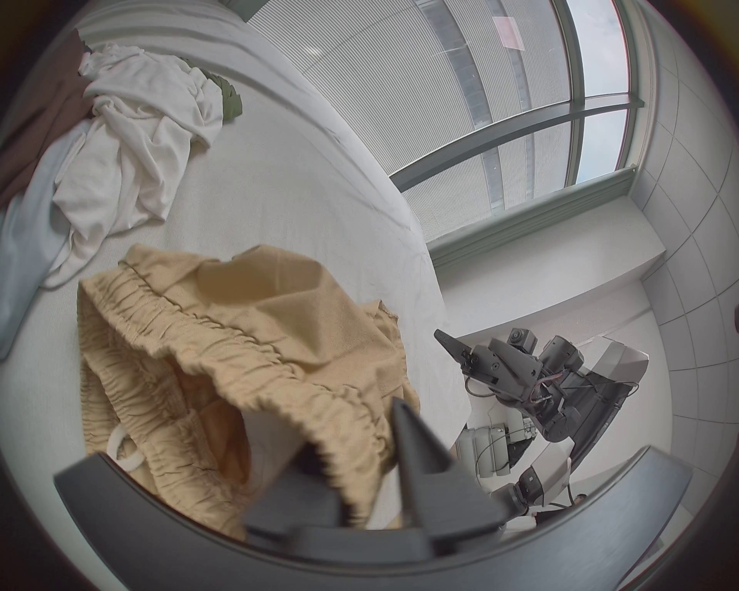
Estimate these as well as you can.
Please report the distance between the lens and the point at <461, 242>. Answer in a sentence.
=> That's 1.723 meters.
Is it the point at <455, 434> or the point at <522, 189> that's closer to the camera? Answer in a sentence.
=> The point at <455, 434> is nearer the lens.
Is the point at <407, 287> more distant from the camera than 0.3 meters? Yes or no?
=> Yes.
